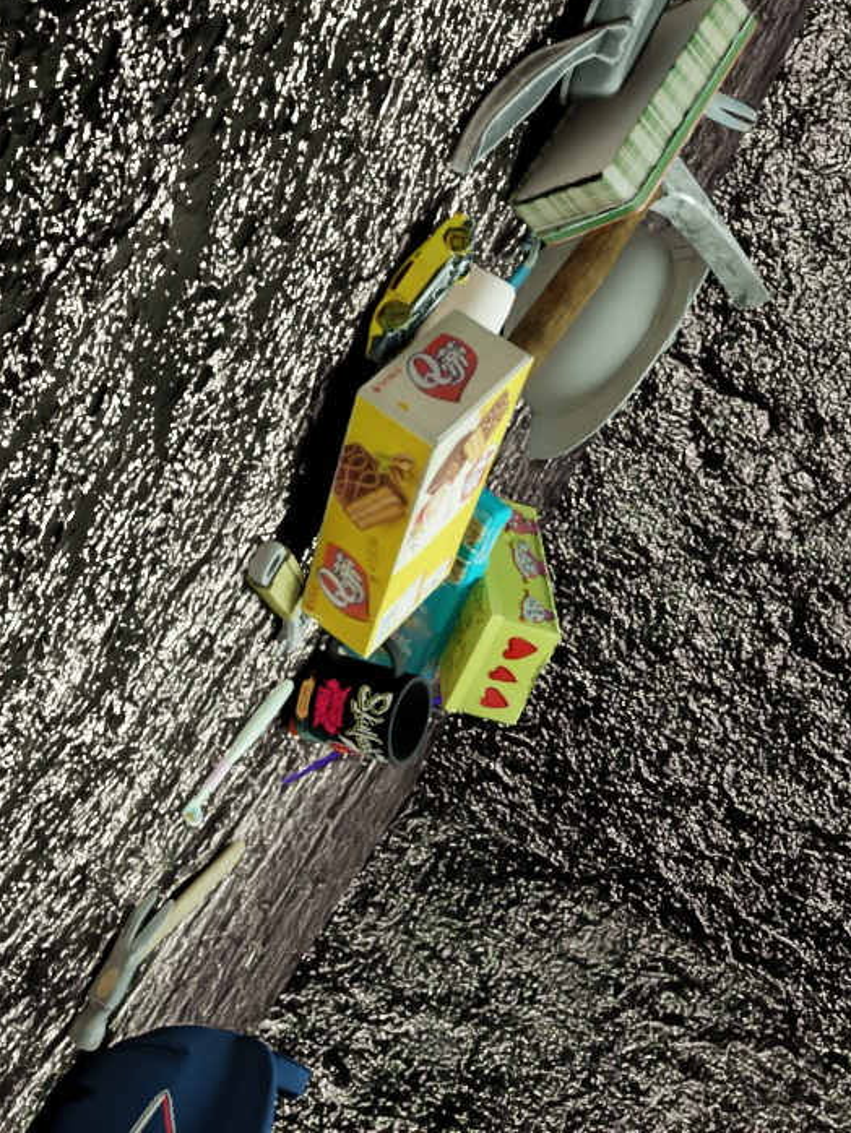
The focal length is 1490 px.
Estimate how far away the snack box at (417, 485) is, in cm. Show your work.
Edge pixels: (473, 319), (338, 641)
Actual size across the view ≈ 22.8 cm
Size in the image = √((473 − 338)² + (641 − 319)²) = 349 px
Distance = focal length × actual size ÷ size in the image = 1490 × 22.8 ÷ 349 = 97.3 cm
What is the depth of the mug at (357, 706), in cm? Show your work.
Edge pixels: (293, 679), (430, 724)
Actual size across the view ≈ 12.9 cm
Size in the image = √((430 − 293)² + (724 − 679)²) = 144 px
Distance = focal length × actual size ÷ size in the image = 1490 × 12.9 ÷ 144 = 133.5 cm
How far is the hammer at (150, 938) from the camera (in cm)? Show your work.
Edge pixels: (234, 840), (77, 1049)
Actual size across the view ≈ 22.9 cm
Size in the image = √((234 − 77)² + (1049 − 840)²) = 261 px
Distance = focal length × actual size ÷ size in the image = 1490 × 22.9 ÷ 261 = 130.7 cm
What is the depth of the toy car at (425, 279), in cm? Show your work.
Edge pixels: (474, 224), (364, 351)
Actual size across the view ≈ 10.1 cm
Size in the image = √((474 − 364)² + (351 − 224)²) = 168 px
Distance = focal length × actual size ÷ size in the image = 1490 × 10.1 ÷ 168 = 89.6 cm
